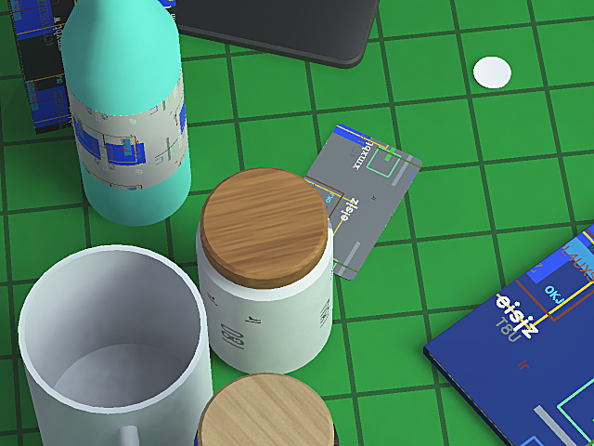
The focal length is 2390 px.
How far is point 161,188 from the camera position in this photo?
128.6 centimetres

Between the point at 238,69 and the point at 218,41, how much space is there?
0.021 metres

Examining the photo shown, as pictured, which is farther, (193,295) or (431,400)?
(431,400)

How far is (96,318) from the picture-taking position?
1242 mm

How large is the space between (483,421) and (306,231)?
0.505ft

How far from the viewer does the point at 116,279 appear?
1.210 m

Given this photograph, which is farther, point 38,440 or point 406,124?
point 406,124

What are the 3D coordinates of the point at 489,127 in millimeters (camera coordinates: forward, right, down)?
(1343, 108, -53)

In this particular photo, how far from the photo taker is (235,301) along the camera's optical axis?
119.4 cm

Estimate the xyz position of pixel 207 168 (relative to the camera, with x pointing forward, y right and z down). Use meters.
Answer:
(1.331, -0.050, -0.030)

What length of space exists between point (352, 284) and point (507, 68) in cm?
16.4

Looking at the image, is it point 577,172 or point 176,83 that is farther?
point 577,172

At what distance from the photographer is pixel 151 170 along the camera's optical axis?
1.266m

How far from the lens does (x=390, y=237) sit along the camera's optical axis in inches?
51.53

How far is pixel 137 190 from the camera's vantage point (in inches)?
50.39

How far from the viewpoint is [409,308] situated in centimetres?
128.7

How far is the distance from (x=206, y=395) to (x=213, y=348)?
70 millimetres
